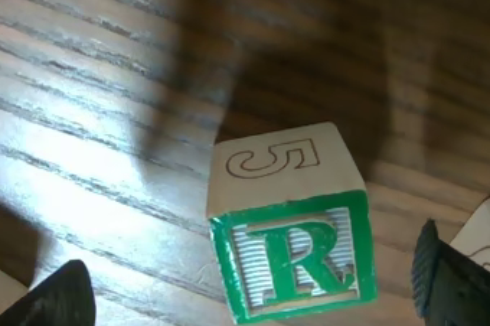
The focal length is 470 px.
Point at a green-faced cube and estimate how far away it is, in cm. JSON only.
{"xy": [288, 209], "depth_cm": 8.5}
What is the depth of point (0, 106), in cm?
10.8
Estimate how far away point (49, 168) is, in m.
0.114
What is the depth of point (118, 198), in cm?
11.8
